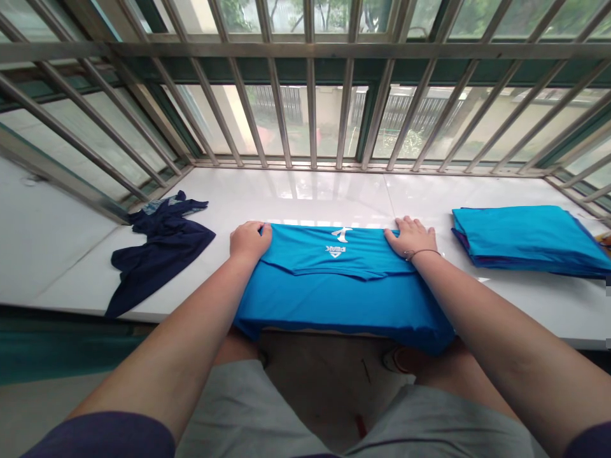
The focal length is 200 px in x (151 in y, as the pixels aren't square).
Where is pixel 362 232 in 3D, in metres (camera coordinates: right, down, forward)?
(0.162, 0.014, 0.542)

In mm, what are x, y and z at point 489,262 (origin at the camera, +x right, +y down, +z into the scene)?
(420, 101, 420)

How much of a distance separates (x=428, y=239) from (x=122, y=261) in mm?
749

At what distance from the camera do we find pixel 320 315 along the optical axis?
41.0 centimetres

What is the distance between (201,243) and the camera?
0.54 metres

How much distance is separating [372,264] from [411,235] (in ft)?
0.46

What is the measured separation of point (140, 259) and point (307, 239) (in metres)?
0.41

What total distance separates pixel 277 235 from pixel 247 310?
23.2 centimetres

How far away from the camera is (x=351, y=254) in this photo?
498 millimetres

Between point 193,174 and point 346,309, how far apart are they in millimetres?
869

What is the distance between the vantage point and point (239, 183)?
86.8 centimetres

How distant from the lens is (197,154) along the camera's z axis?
2.821ft

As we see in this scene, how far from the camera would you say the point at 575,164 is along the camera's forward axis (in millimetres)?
636

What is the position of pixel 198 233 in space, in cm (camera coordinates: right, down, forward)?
(-27.3, 1.4, 53.9)

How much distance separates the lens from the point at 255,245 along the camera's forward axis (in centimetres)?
47.5

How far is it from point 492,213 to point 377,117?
49.9 cm

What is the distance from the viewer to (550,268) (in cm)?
39.9

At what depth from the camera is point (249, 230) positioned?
1.601 feet
